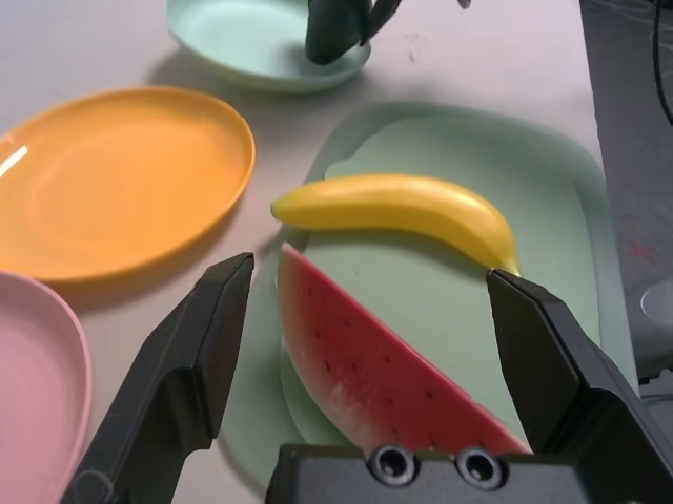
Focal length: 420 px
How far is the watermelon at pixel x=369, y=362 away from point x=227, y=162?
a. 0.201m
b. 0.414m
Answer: a. 0.201m
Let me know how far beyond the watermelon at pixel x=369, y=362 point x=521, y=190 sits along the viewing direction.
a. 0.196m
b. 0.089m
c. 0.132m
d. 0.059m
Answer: c. 0.132m
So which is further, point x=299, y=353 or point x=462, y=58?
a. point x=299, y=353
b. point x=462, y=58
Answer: b. point x=462, y=58
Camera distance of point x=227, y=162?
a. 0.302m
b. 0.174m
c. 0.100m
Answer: a. 0.302m
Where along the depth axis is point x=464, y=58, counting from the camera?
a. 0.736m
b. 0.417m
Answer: b. 0.417m
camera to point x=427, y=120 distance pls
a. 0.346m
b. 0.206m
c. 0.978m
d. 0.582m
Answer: a. 0.346m
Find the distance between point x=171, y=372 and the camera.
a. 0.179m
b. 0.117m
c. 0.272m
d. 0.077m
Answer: d. 0.077m
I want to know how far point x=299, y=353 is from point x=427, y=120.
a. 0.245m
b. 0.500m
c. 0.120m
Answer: a. 0.245m
